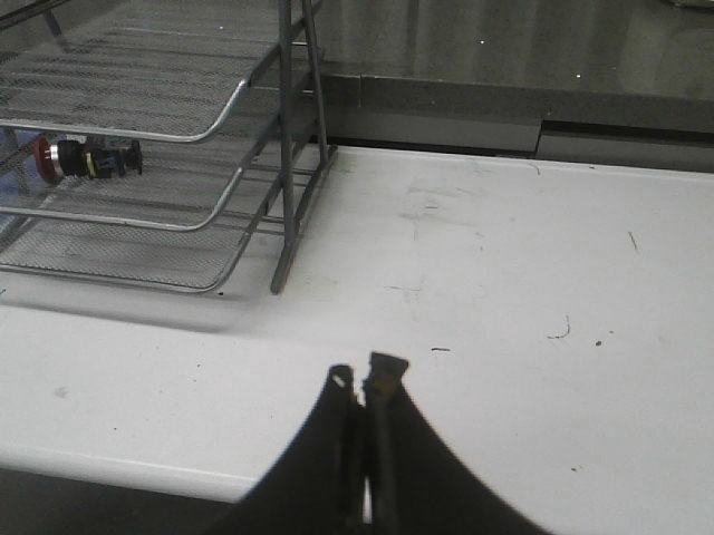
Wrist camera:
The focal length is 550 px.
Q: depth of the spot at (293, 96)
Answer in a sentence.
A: The camera sees the spot at (293, 96) at a depth of 49.4 cm.
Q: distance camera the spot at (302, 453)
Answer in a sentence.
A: Looking through the camera, the spot at (302, 453) is about 7.9 cm away.
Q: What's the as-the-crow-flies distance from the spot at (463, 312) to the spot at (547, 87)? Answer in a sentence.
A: A straight line from the spot at (463, 312) to the spot at (547, 87) would be 31.6 cm long.
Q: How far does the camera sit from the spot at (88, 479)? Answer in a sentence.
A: In this image, the depth of the spot at (88, 479) is roughly 36.1 cm.
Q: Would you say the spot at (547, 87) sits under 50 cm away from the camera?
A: no
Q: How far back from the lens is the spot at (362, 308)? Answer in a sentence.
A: Measured from the camera, the spot at (362, 308) is 48.0 cm away.
